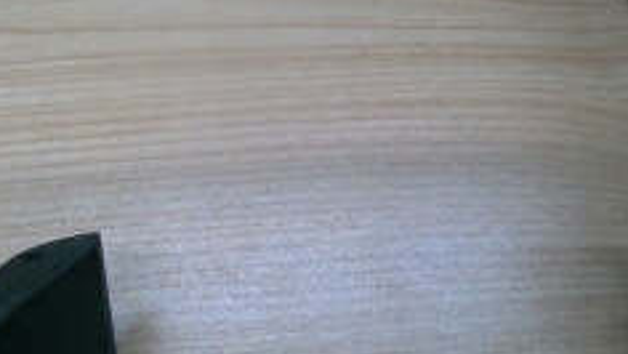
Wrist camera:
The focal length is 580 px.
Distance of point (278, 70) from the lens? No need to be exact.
13 cm.
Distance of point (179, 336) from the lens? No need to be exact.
10 cm.
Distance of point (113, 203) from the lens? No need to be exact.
11 cm.
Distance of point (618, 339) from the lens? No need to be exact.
10 cm.
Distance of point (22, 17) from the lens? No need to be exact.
14 cm.
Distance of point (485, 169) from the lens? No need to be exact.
12 cm.
